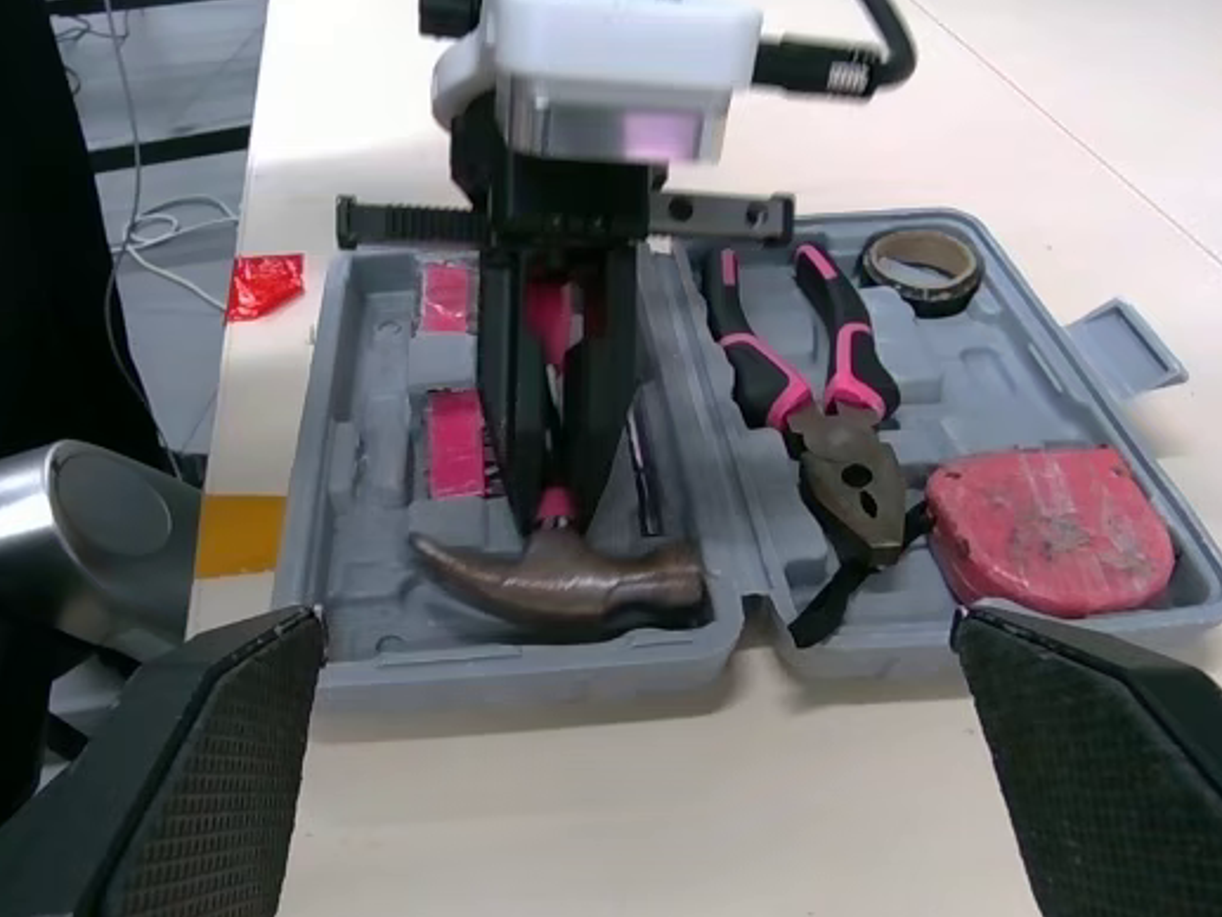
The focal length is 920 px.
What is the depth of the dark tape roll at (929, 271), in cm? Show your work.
Real span: about 4.3 cm
Edges: (873, 237), (970, 296)
Span in pixels = sqrt((970 - 873)^2 + (296 - 237)^2) = 114 px
Distance from the camera = focal length * real span / span in pixels = 920 * 4.3 / 114 = 34.7 cm
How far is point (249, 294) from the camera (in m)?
0.370
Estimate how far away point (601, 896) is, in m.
0.197
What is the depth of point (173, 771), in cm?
6.5
